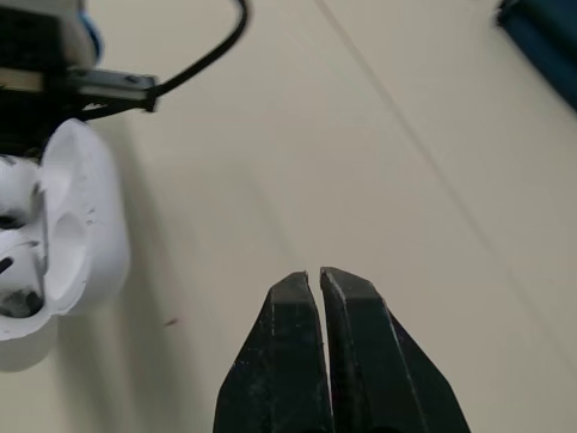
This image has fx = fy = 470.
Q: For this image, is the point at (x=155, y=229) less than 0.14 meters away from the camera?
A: no
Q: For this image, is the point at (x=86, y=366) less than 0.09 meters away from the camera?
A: no
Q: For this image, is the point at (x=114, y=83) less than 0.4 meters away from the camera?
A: yes
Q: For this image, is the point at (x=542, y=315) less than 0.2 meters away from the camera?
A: no
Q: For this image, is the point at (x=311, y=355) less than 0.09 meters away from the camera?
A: yes
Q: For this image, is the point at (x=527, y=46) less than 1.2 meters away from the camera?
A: yes
